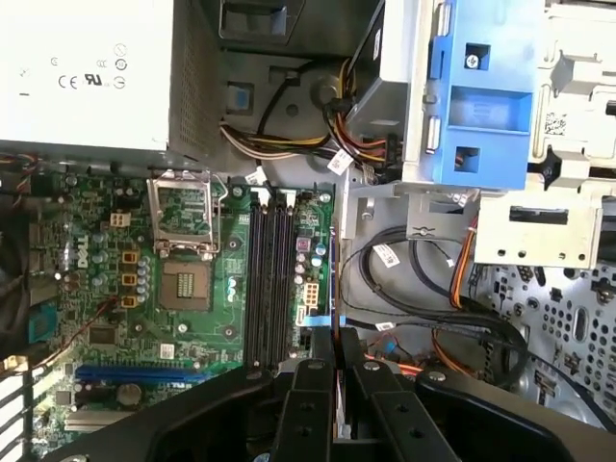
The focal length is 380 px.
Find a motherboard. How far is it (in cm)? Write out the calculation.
Pixel: (148, 320)
Edge pixels: (37, 315), (321, 315)
Size in pixels = 321 - 37 = 284 px
True size ≈ 22.4 cm
Distance from the camera = focal length · true size / size in pixels = 380 · 22.4 / 284 = 30.0 cm
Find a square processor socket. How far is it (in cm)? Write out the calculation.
Pixel: (185, 279)
Edge pixels: (160, 284), (210, 286)
Size in pixels = √((210 - 160)² + (286 - 284)²) = 50 px
True size ≈ 4.1 cm
Distance from the camera = focal length · true size / size in pixels = 380 · 4.1 / 50 = 31.2 cm
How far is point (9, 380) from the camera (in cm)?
29.5
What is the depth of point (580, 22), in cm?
17.2
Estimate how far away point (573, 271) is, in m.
0.246
